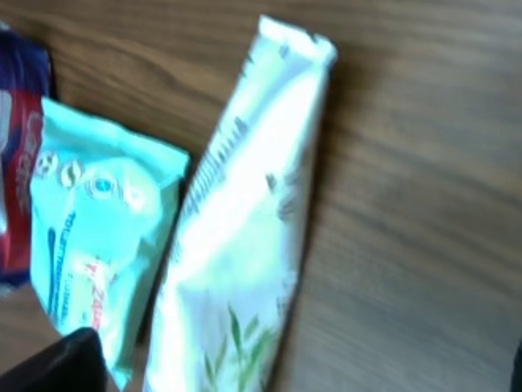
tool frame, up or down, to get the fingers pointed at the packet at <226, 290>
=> down
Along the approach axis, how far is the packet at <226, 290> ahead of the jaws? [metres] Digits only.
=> 0.092
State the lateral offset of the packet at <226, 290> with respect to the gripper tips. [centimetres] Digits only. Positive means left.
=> 3.1
